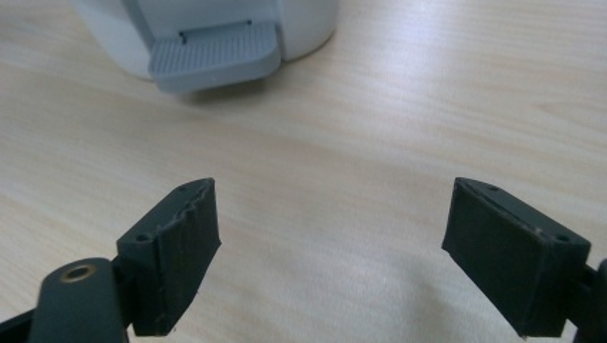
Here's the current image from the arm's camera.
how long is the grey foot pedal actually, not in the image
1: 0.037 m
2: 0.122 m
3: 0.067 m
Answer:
3: 0.067 m
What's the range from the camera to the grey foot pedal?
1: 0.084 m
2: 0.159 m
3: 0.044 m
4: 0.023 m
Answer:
2: 0.159 m
